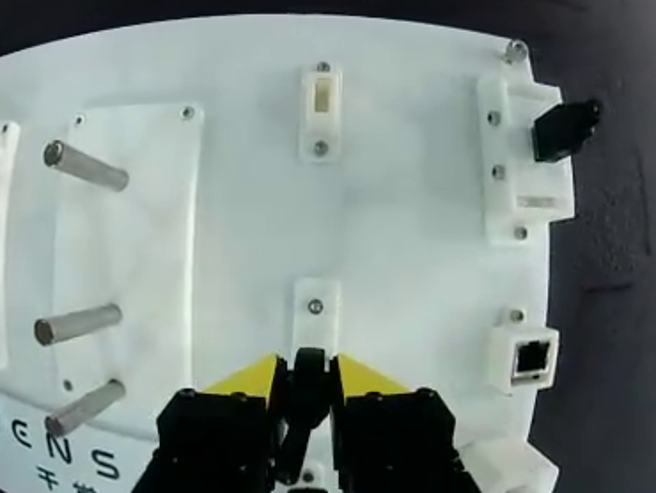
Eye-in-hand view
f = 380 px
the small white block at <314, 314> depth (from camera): 13 centimeters.
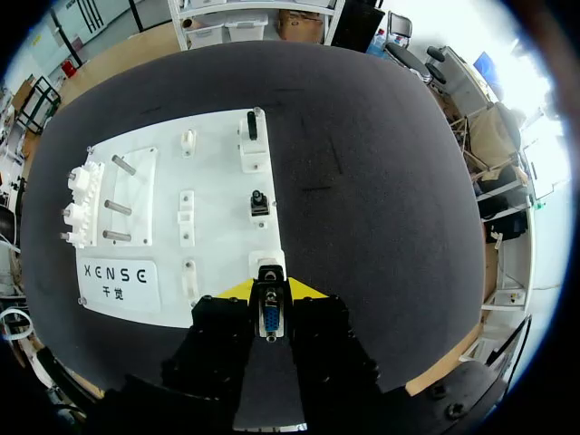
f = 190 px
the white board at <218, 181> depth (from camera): 20 centimeters.
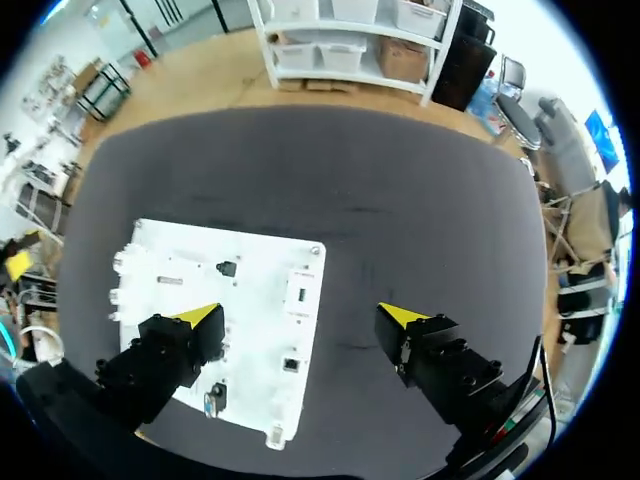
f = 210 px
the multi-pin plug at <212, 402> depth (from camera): 15 centimeters.
